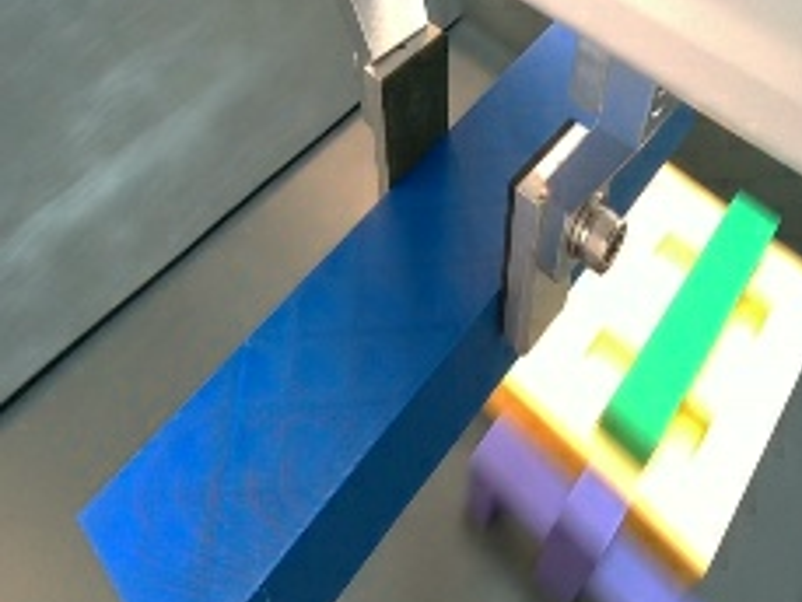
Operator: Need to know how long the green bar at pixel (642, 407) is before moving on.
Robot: 205 mm
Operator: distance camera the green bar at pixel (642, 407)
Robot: 363 mm
